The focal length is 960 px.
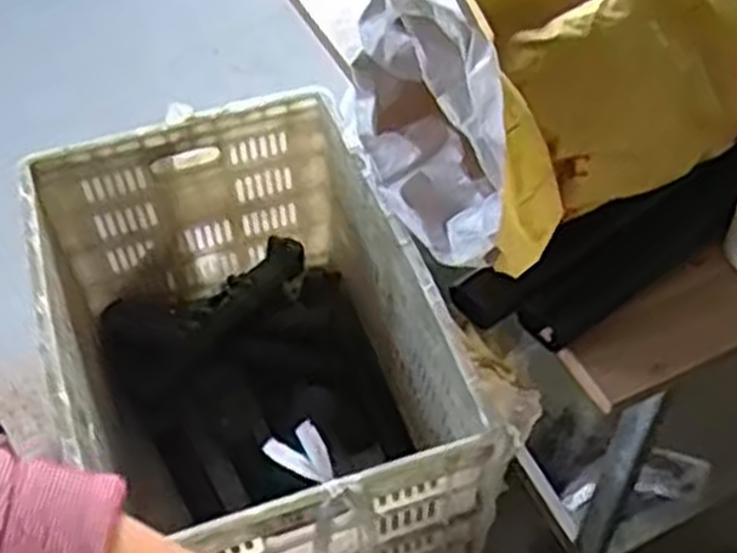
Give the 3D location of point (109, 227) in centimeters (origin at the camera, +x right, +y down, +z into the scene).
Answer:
(-41.7, -7.8, 155.3)

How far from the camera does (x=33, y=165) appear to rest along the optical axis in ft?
4.59

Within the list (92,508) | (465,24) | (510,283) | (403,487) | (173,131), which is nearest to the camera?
(92,508)

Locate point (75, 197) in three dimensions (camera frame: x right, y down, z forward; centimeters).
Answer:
(-44.9, -12.1, 147.7)

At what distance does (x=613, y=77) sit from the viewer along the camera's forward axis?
69.2 cm

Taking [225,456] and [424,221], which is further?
[225,456]

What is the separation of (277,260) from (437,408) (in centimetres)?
47.0

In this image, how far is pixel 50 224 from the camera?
149.7cm

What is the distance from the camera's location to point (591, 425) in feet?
4.83

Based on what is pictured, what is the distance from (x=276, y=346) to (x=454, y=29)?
932 mm

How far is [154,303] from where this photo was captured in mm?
1644

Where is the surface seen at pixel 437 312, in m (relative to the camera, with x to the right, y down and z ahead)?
(0.087, 0.046, 1.200)

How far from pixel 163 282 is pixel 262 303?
0.682 ft

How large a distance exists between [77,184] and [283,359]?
41.4cm

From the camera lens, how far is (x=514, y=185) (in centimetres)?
67.5

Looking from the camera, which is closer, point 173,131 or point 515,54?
point 515,54

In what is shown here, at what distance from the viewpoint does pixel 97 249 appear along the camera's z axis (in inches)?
62.03

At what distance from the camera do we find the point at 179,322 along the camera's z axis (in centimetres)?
165.1

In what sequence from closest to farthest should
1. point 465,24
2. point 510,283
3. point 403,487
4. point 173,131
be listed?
point 465,24 < point 510,283 < point 403,487 < point 173,131

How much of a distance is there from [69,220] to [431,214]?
2.897 ft

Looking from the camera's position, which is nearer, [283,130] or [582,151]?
[582,151]

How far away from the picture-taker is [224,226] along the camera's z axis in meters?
1.65

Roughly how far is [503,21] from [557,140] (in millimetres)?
99
